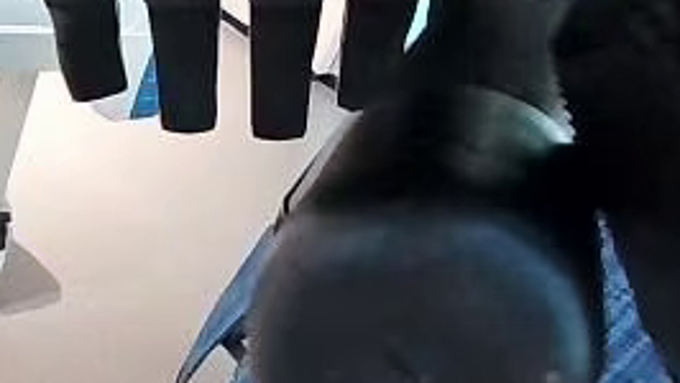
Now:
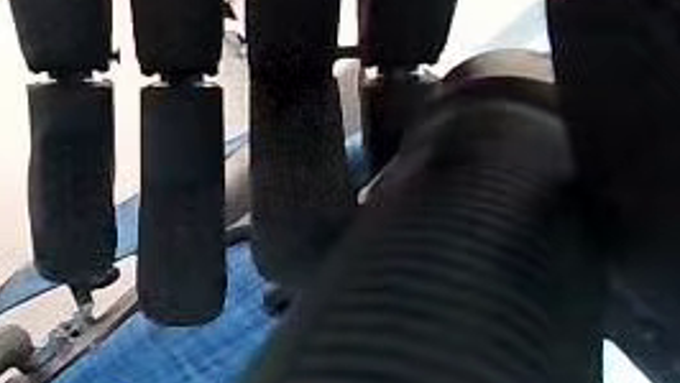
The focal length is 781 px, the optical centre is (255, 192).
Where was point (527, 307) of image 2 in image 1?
on the gripper
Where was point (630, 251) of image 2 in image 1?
on the gripper
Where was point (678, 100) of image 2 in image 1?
on the gripper
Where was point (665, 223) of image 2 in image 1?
on the gripper
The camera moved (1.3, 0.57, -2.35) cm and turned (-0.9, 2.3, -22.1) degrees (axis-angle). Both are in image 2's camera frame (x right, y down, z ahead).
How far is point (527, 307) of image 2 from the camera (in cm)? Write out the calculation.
Same point in image 1: it moves with the camera, so can't triangulate
Estimated depth ≈ 6.2 cm
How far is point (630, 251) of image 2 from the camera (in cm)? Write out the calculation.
Same point in image 1: it moves with the camera, so can't triangulate
Estimated depth ≈ 7.7 cm
